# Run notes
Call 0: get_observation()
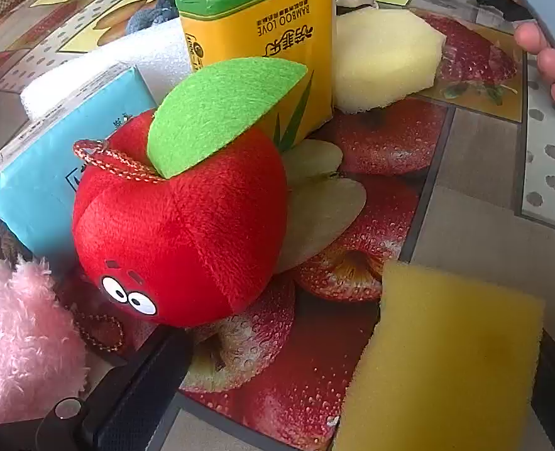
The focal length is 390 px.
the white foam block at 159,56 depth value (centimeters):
14.1
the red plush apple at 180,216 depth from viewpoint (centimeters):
8.7
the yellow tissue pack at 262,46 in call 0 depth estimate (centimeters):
11.2
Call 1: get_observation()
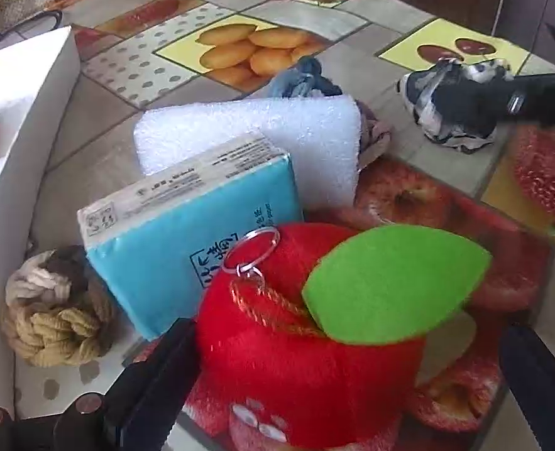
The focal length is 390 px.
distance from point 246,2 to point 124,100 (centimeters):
18.8
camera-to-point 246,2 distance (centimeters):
35.2
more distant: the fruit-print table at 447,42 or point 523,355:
fruit-print table at 447,42
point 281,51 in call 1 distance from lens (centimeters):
27.8
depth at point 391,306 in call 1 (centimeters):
8.2
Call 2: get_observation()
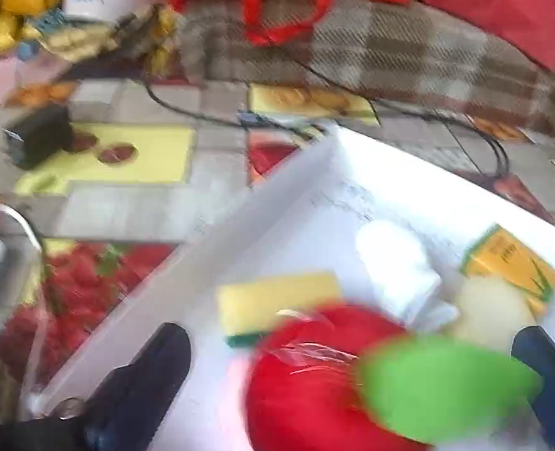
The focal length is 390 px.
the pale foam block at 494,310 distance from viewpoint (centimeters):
20.1
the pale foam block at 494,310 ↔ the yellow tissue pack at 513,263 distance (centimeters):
5.2
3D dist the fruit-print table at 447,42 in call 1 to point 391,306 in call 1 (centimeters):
29.8
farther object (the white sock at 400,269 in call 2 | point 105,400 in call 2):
white sock at 400,269 in call 2
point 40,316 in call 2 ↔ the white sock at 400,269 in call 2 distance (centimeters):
21.6
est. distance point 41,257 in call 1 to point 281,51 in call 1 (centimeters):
22.4
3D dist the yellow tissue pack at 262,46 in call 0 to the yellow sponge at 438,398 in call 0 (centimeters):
10.9
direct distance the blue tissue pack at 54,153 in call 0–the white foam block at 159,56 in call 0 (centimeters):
5.7
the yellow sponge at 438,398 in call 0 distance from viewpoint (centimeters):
7.1
